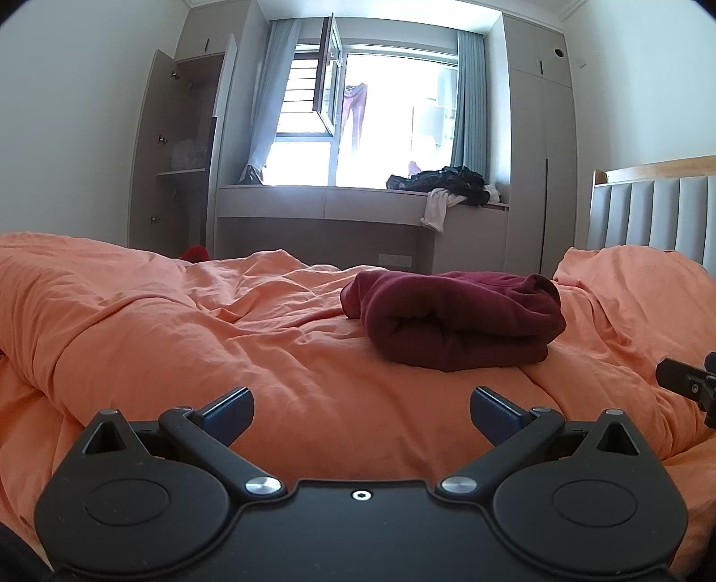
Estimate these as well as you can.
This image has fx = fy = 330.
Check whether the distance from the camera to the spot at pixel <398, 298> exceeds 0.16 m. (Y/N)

Y

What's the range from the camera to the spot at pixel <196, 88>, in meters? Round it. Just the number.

2.00

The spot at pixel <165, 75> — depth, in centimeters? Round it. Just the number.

158

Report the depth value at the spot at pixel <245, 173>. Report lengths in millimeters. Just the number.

2051

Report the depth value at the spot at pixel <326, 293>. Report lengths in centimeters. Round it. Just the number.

65

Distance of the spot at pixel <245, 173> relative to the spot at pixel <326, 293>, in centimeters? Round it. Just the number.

184

